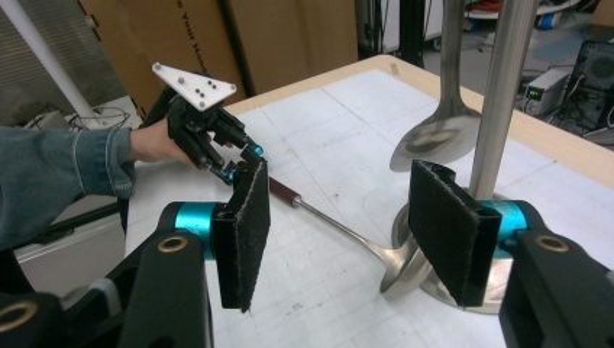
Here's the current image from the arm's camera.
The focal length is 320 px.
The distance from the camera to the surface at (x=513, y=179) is 357 mm.
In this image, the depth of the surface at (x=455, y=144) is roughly 312 mm.
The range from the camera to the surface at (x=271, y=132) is 533 mm.
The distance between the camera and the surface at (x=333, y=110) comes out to 554 mm.
